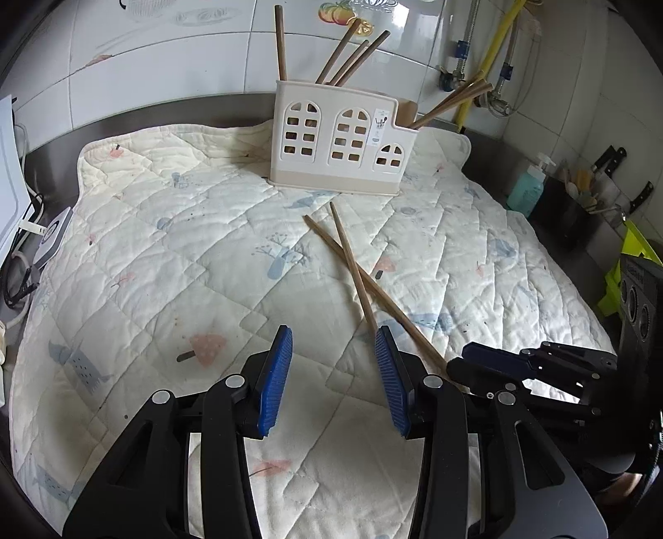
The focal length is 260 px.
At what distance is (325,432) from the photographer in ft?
0.442

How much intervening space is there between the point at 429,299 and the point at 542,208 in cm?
52.2

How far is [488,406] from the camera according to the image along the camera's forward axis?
6.5 centimetres

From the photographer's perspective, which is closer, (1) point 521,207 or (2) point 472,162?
(1) point 521,207

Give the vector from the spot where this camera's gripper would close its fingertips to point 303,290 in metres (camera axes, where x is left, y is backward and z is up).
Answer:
(0.025, -0.080, 0.017)

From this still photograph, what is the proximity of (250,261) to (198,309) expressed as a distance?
67mm

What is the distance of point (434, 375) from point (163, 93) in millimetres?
469

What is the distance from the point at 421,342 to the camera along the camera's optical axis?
0.191m

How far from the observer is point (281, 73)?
22.5cm

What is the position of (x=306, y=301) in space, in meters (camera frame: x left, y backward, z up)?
(0.022, -0.203, -0.027)

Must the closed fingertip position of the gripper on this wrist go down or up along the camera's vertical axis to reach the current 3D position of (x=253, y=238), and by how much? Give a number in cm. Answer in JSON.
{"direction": "up", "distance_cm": 6.4}

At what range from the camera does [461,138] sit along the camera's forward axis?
464 mm

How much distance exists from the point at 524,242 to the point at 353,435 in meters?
0.409

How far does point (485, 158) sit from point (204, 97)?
64.7 cm

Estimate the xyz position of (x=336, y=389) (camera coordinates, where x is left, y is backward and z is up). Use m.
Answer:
(-0.002, -0.157, -0.081)

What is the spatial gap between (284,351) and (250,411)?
0.041 metres

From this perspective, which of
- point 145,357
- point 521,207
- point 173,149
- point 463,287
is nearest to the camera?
point 145,357

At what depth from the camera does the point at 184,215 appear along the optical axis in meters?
0.251

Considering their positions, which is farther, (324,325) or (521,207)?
(521,207)

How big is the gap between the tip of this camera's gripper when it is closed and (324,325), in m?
0.061

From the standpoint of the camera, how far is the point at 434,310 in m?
0.219

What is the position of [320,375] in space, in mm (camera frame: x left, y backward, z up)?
(9, -162, -73)

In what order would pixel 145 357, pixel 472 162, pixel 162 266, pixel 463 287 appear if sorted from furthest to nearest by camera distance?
pixel 472 162 > pixel 463 287 > pixel 162 266 > pixel 145 357

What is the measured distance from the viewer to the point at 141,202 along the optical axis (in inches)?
10.08

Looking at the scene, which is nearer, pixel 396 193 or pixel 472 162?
pixel 396 193

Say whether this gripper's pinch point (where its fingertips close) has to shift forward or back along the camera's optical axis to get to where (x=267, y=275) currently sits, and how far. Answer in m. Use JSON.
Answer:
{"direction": "forward", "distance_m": 0.084}

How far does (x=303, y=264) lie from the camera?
23.2cm
